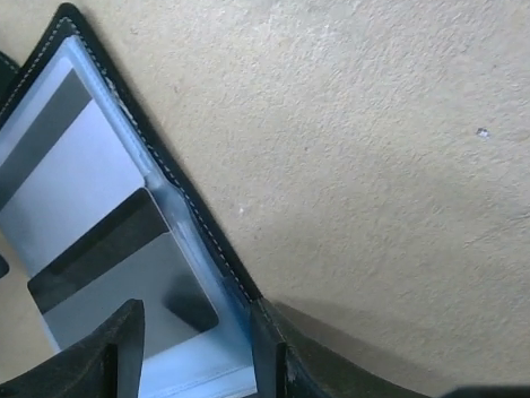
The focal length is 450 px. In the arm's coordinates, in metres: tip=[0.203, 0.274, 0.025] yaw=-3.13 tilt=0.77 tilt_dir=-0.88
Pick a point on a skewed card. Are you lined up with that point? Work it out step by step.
Skewed card: pixel (114, 283)
Spot straight below the gripper: (209, 299)
Error right in the picture ~ -0.042 m
Error up in the picture ~ -0.002 m
Picture right, in the arm's axes = (cos(yaw), sin(yaw)) = (cos(-3.13), sin(-3.13)) = (-1.000, -0.012)
Picture up, in the arm's axes = (-sin(yaw), cos(yaw)) = (0.012, -1.000)
Move = error right * picture right + error up * picture up = -0.042 * (-1.000, -0.012) + (-0.002) * (0.012, -1.000) = (0.042, 0.003) m
Target = tip + move = (0.203, 0.274) + (0.042, 0.003) = (0.245, 0.277) m
Length of the move = sqrt(0.042**2 + 0.003**2) = 0.042 m
Lined up (within 0.02 m)? 0.042 >= 0.02, so no
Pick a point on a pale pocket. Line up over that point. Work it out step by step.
Pale pocket: pixel (193, 390)
Spot straight below the gripper: (209, 299)
Error right in the picture ~ -0.007 m
Error up in the picture ~ -0.040 m
Picture right, in the arm's axes = (cos(yaw), sin(yaw)) = (cos(-3.13), sin(-3.13)) = (-1.000, -0.012)
Picture up, in the arm's axes = (-sin(yaw), cos(yaw)) = (0.012, -1.000)
Move = error right * picture right + error up * picture up = -0.007 * (-1.000, -0.012) + (-0.040) * (0.012, -1.000) = (0.007, 0.040) m
Target = tip + move = (0.203, 0.274) + (0.007, 0.040) = (0.210, 0.314) m
Length of the move = sqrt(0.007**2 + 0.040**2) = 0.041 m
Lined up before moving (within 0.02 m)? 0.041 >= 0.02, so no
